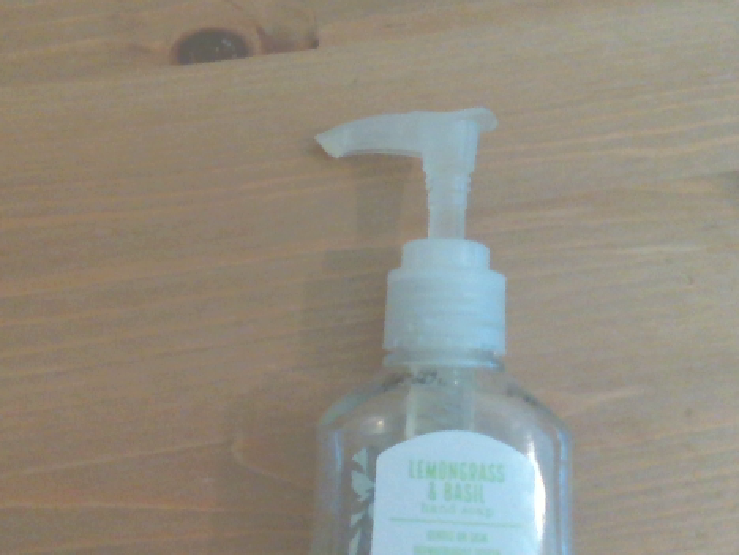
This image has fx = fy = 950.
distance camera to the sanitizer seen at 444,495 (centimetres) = 20.1
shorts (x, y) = not in the image
